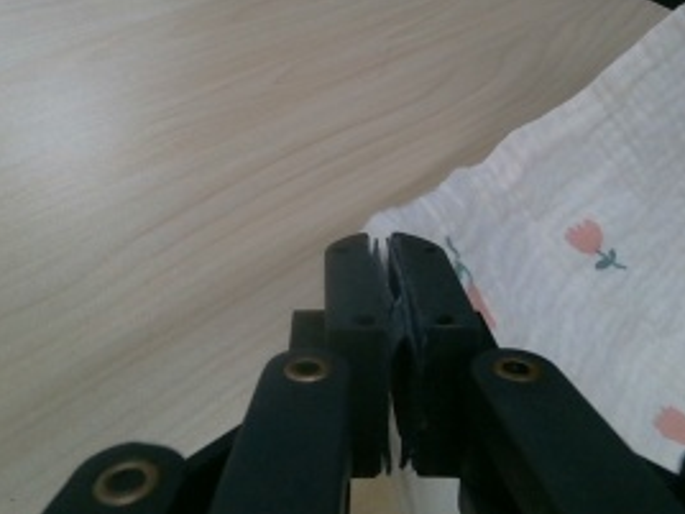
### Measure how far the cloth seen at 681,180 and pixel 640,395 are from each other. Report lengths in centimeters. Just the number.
10.4

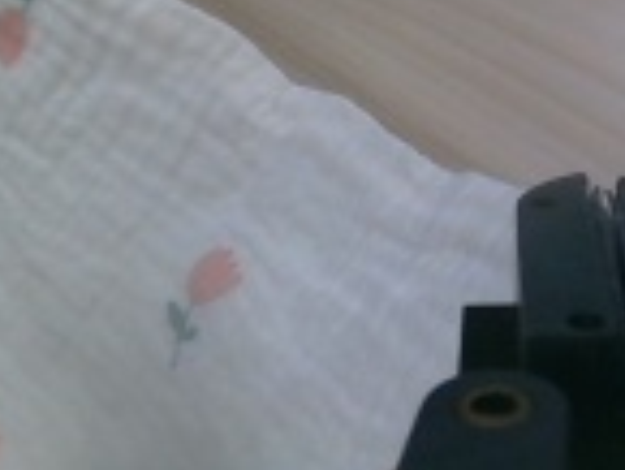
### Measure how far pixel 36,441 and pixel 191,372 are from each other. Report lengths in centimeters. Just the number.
3.9

